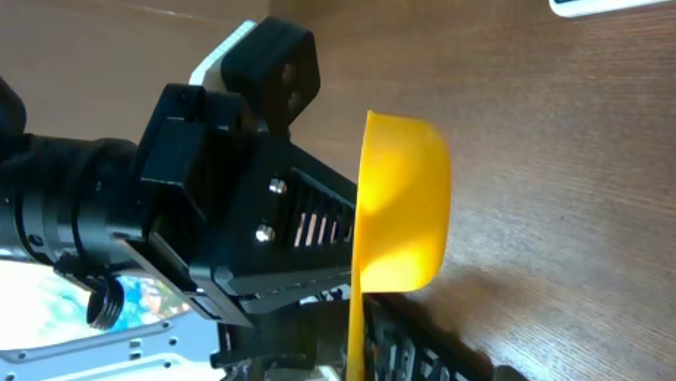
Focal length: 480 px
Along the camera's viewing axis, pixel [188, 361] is 39.2 cm out.
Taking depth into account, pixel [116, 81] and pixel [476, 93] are 71.3 cm apart.
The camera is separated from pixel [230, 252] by 17.5 cm.
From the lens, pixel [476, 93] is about 37.8 cm away.
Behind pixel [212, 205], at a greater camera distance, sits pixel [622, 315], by 7.2 cm.
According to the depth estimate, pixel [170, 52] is 89.7 cm from the camera.
